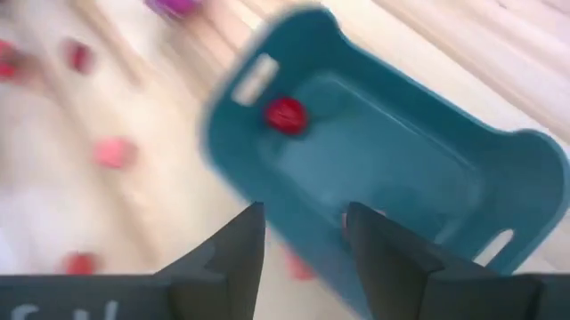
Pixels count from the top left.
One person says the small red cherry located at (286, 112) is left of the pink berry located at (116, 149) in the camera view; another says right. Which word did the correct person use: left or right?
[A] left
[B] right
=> B
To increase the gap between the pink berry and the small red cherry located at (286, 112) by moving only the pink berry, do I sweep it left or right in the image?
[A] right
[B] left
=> B
